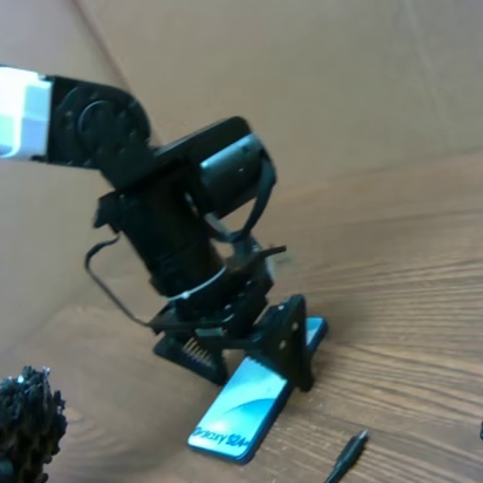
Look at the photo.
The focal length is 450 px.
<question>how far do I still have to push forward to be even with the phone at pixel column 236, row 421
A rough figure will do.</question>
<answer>20 cm.</answer>
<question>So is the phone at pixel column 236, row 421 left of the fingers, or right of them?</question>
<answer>Left.</answer>
